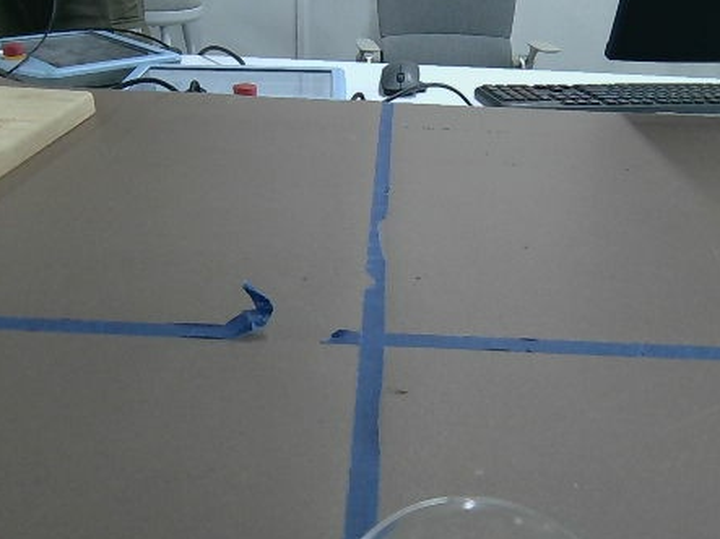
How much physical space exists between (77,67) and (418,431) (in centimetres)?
96.7

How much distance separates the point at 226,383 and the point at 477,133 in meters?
0.377

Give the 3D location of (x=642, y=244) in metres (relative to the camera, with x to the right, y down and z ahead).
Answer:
(0.159, -0.014, 0.417)

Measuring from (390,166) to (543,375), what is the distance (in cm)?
25.6

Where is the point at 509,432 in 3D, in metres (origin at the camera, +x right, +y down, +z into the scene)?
(0.053, 0.058, 0.265)

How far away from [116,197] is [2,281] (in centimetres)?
11.3

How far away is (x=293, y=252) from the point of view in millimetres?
394

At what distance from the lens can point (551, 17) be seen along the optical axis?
247.2 centimetres

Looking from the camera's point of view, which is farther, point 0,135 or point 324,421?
point 0,135

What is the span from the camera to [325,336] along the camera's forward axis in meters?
0.321

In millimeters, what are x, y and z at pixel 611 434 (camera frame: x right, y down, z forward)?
(91, 59, 267)

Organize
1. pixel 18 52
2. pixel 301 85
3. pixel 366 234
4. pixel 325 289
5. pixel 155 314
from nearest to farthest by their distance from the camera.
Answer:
pixel 155 314 → pixel 325 289 → pixel 366 234 → pixel 301 85 → pixel 18 52

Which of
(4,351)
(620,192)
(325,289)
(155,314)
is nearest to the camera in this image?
(4,351)

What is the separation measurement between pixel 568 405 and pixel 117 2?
1640 mm

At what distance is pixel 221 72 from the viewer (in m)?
1.086

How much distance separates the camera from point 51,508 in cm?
22.7

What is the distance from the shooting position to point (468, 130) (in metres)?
0.604

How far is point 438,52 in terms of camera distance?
228.1cm

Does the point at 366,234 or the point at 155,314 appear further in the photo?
the point at 366,234

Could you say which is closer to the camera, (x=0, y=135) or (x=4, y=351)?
(x=4, y=351)

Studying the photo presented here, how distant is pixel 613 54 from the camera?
71.3 centimetres

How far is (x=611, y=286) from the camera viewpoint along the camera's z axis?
1.218 ft

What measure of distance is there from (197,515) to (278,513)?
0.024 m
